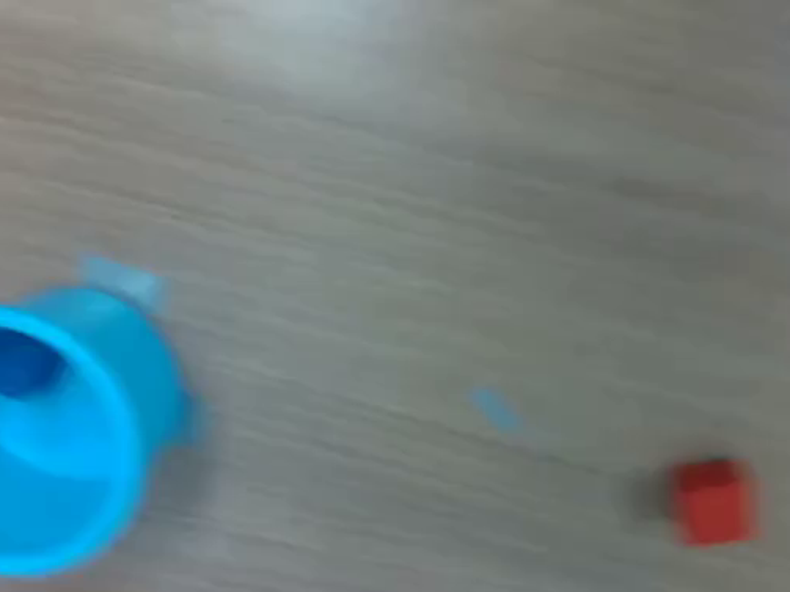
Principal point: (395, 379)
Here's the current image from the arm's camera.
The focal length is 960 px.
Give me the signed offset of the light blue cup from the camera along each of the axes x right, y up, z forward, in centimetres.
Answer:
(-15.3, -4.3, 38.9)
